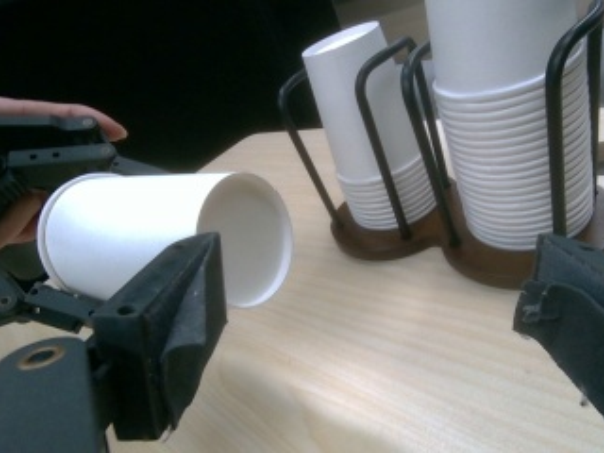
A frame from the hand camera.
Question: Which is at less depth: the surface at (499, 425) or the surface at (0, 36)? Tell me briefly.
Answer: That would be the surface at (499, 425).

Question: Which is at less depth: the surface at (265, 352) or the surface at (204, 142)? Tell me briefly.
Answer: That would be the surface at (265, 352).

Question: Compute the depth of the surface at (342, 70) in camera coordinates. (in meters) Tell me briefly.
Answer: The camera is 0.251 meters from the surface at (342, 70).

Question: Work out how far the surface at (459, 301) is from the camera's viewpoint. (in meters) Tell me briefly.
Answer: It's roughly 0.234 meters from the lens.

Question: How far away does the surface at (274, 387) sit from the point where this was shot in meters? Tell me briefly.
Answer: I'd say 0.245 meters.

